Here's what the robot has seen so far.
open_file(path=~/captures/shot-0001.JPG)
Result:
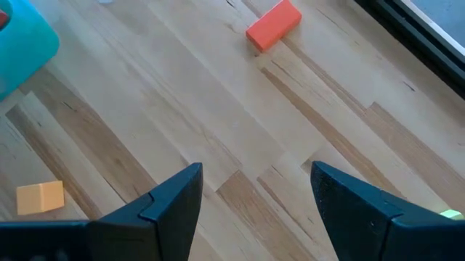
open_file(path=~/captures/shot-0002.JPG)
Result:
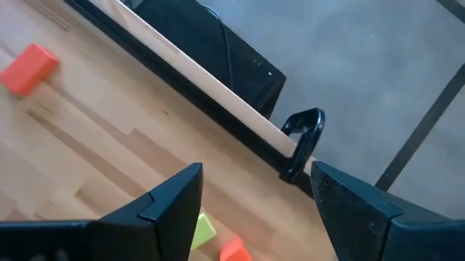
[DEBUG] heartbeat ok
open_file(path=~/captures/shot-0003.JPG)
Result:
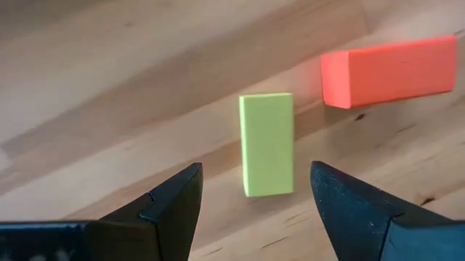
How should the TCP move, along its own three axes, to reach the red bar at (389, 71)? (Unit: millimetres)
right 69; up 42; forward 29

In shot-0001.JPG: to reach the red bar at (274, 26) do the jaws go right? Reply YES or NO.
YES

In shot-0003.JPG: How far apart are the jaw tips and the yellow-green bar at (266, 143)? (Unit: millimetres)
31

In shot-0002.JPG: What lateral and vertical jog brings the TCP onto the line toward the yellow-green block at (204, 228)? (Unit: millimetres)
left 50; down 159

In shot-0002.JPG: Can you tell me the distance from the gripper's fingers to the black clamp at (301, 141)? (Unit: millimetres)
189

